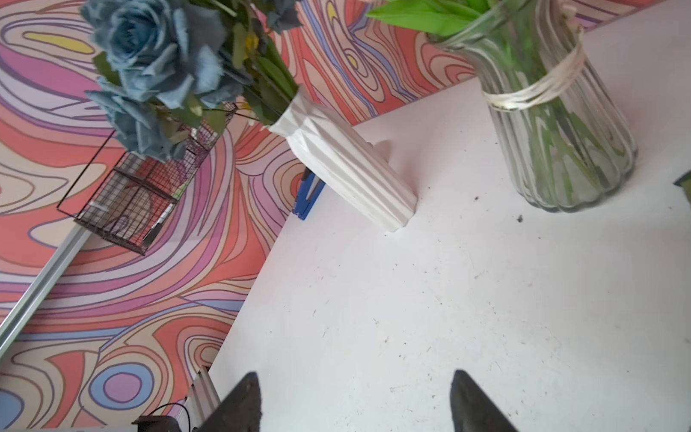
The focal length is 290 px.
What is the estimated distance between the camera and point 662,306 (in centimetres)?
20.7

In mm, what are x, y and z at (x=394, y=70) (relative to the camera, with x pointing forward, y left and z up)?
(655, -112, 306)

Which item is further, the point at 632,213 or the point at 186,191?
the point at 186,191

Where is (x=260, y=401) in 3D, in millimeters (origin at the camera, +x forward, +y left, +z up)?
(96, 28, -58)

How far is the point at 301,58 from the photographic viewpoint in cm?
77.0

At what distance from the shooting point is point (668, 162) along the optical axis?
0.817ft

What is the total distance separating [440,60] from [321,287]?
0.48m

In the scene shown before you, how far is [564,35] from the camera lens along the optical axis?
20.2cm

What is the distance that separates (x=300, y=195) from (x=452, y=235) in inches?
17.91

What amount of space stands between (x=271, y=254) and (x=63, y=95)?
0.53 metres

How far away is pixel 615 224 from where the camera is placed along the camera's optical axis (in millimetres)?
255

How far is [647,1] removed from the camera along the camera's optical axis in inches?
14.25

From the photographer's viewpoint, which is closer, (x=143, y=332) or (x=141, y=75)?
(x=141, y=75)

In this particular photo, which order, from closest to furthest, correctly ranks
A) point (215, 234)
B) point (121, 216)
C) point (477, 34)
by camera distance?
point (477, 34)
point (121, 216)
point (215, 234)

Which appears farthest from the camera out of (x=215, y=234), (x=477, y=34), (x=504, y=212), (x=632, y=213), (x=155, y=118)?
(x=215, y=234)

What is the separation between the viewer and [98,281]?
2.127ft

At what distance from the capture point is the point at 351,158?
1.296ft

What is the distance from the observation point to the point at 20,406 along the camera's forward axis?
1.908ft

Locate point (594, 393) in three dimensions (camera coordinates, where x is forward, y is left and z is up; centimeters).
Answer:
(21.1, -19.3, -12.8)

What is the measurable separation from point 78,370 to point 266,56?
733 mm

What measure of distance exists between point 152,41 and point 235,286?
67.3 centimetres

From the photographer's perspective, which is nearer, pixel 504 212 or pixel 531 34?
pixel 531 34

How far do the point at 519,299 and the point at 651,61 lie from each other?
0.29m
